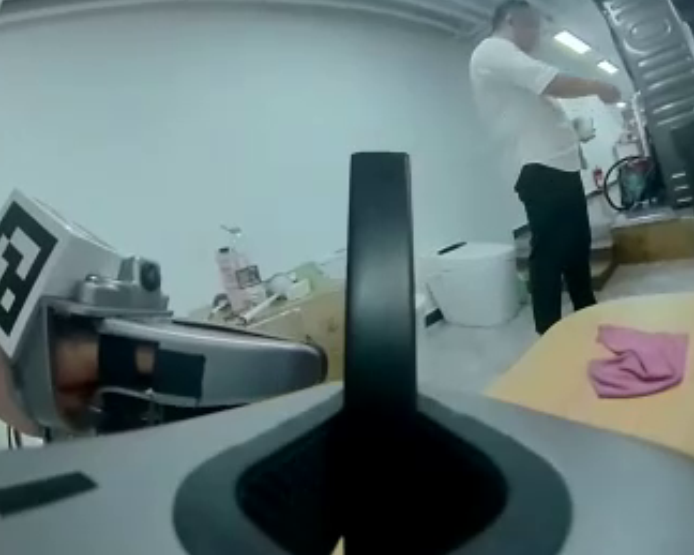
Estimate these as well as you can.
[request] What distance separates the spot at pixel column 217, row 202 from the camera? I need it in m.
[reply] 1.605m.
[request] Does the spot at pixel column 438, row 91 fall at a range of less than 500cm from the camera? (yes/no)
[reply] Yes.
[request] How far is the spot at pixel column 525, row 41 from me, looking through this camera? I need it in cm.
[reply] 106.4cm.
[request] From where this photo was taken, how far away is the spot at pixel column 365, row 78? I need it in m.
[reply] 2.085m.
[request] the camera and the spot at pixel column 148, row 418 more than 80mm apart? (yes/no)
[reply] Yes.
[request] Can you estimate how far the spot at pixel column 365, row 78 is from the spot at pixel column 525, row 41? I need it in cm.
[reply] 129.1cm.
